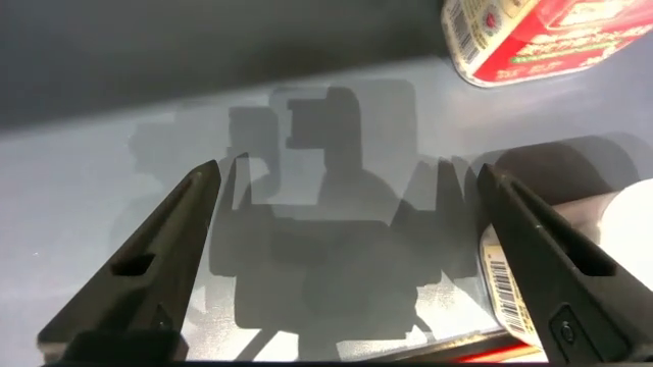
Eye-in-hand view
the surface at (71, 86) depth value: 16.8 centimetres
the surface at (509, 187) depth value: 10.7 centimetres
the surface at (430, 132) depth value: 16.4 centimetres
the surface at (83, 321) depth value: 6.7 centimetres
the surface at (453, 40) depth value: 16.5 centimetres
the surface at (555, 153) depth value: 16.0 centimetres
